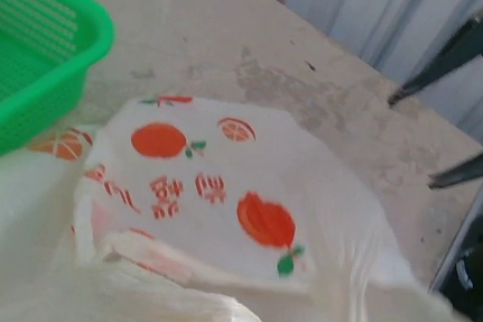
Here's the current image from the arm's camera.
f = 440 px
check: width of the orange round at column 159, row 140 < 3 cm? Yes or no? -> no
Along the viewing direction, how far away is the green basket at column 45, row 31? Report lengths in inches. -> The camera is 18.9 in from the green basket at column 45, row 31.
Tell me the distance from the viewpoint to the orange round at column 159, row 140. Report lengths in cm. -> 37.1 cm.
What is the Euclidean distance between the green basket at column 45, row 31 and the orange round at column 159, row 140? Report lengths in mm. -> They're about 235 mm apart.
